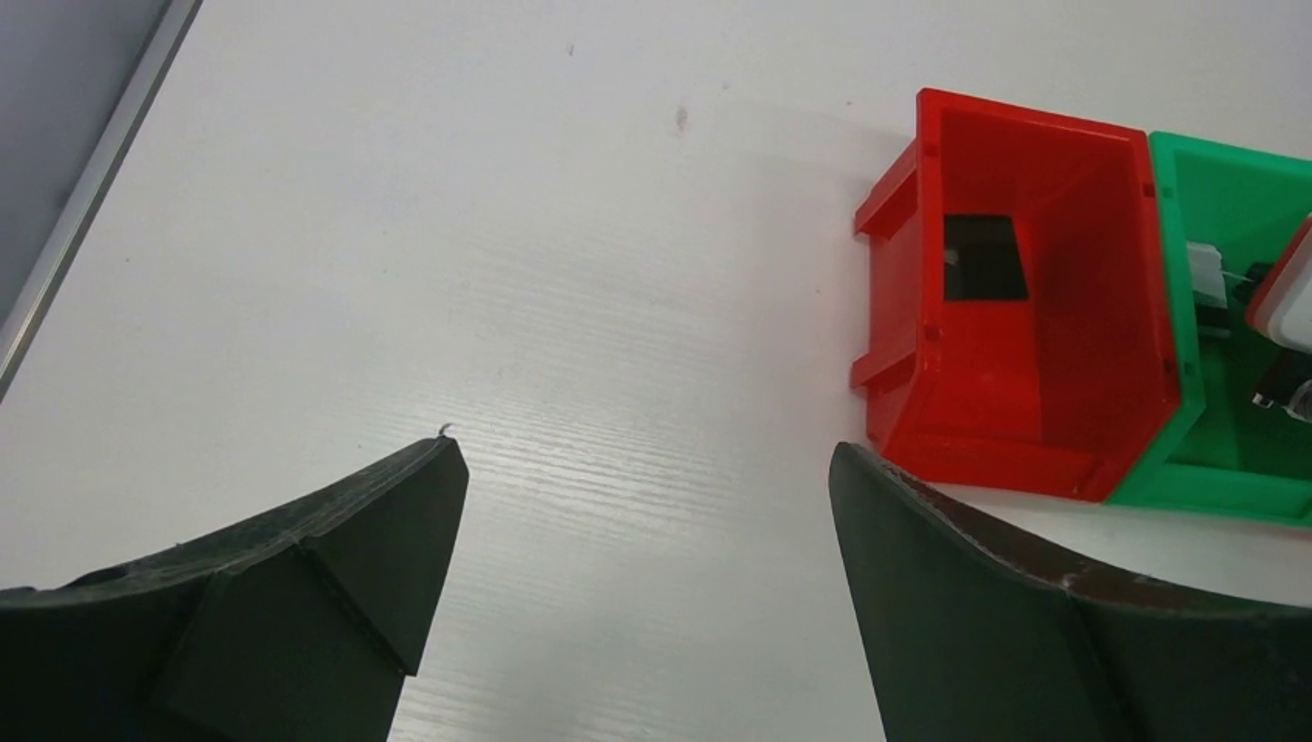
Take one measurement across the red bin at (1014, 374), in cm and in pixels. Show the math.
Actual size ≈ 18.1 cm
Opposite edges: (1012, 488), (1023, 108)
Apparent size = √((1023 - 1012)² + (488 - 108)²) = 380 px
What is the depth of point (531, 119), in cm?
36.8
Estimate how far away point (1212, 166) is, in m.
0.33
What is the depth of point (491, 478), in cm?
31.4
